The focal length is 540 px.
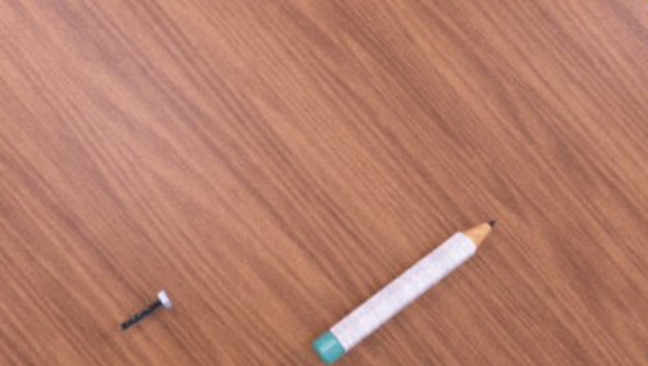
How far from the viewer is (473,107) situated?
0.772ft

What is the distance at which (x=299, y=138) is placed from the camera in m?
0.21

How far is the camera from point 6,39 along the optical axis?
0.19 meters

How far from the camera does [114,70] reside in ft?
0.66

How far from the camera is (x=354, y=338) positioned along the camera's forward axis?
0.653ft

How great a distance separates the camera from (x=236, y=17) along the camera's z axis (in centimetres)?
21.5

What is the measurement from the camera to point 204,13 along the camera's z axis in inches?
8.36
